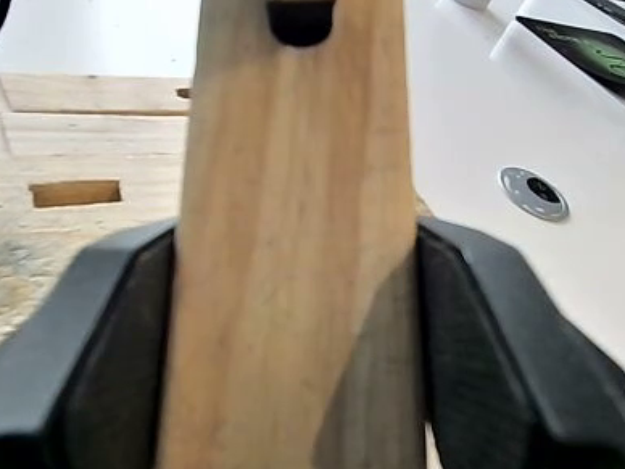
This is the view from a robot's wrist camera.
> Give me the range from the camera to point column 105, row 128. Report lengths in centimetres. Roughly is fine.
25 centimetres
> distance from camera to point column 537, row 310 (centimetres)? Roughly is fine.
7 centimetres
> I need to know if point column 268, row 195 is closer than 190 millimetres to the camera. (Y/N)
Y
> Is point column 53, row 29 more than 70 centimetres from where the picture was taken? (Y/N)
N
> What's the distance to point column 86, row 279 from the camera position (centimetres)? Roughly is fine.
7 centimetres
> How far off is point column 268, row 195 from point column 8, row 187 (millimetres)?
175 millimetres
